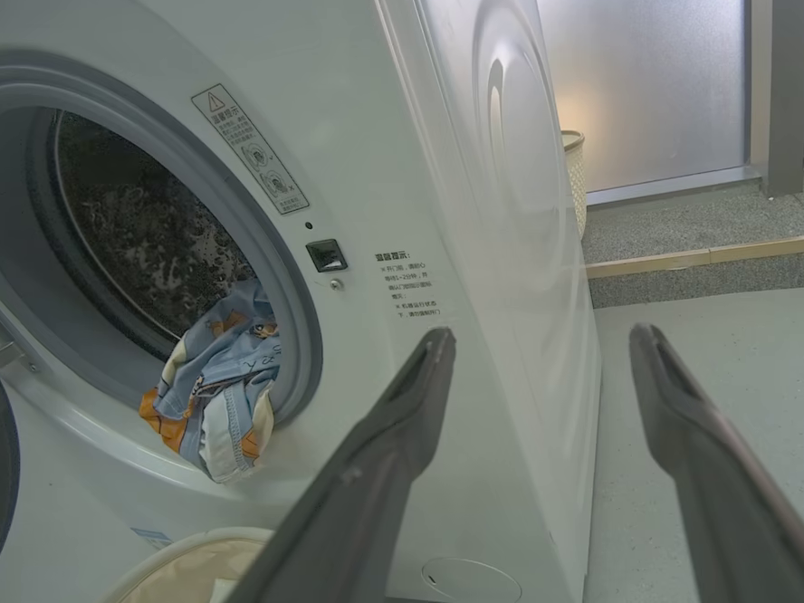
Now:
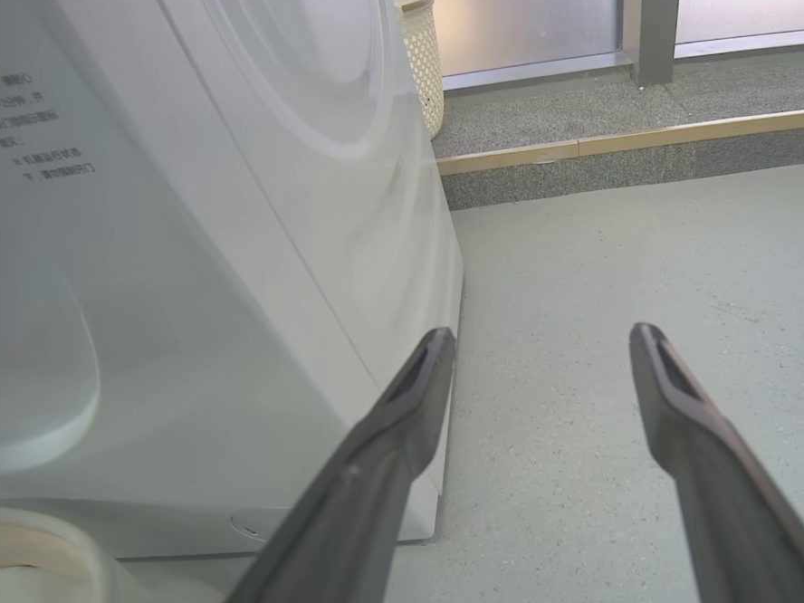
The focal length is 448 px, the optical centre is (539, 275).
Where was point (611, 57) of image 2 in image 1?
[739, 171]
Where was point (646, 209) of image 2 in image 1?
[780, 314]
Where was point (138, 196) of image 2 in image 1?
[459, 326]
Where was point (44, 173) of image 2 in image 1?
[410, 313]
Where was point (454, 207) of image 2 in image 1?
[594, 307]
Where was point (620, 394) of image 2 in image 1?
hidden
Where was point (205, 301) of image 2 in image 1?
[475, 391]
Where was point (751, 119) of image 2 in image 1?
out of view
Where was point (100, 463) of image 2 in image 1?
hidden
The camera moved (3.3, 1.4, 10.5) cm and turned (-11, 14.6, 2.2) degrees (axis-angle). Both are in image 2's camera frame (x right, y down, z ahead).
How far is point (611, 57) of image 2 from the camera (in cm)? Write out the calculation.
Match in image 1: (739, 171)
Lens distortion: small
With the camera's turn undone = (739, 171) rotated by (11, -14.6, -2.2) degrees = (616, 81)
Shift in y = 81 − 57 = 24 px
Pixels from centre = 81 − 275 = -194 px
Depth = (focal length × move down − pixels from centre × move ahead) / shift = (448 × 1.4 − (-194) × 10.5) / 24 = (627.2 − (-2037)) / 24 = 2664.2 / 24 = 111.0 cm
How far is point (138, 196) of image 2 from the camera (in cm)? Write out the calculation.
Match in image 1: (459, 326)
Lens distortion: too large to triangulate
Depth ≈ 17.6 cm
